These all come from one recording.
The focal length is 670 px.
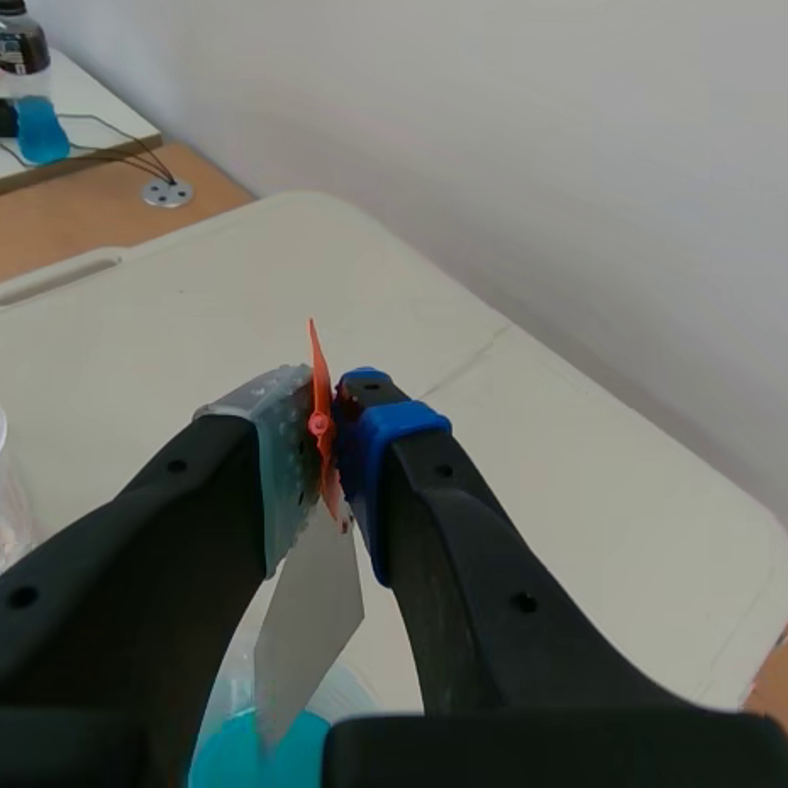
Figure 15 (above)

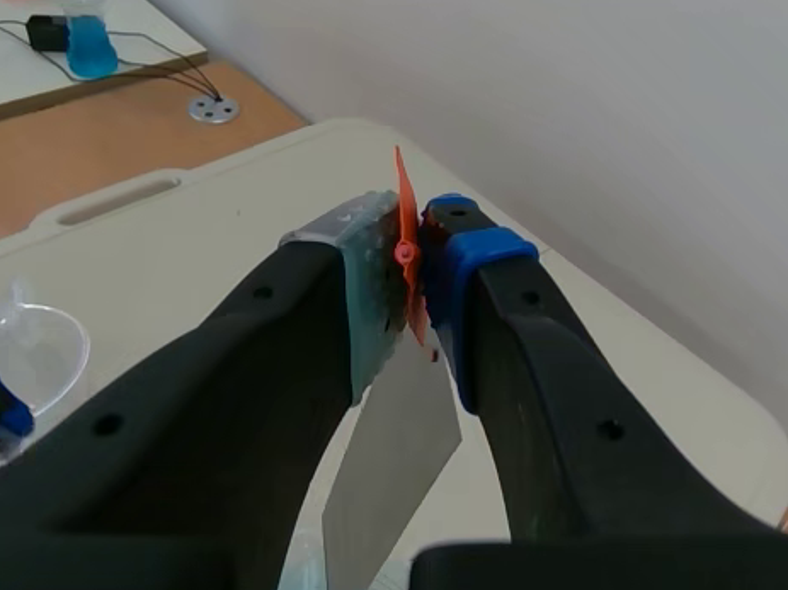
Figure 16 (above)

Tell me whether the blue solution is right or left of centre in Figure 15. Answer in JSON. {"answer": "left"}
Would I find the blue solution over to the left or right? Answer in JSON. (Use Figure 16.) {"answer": "left"}
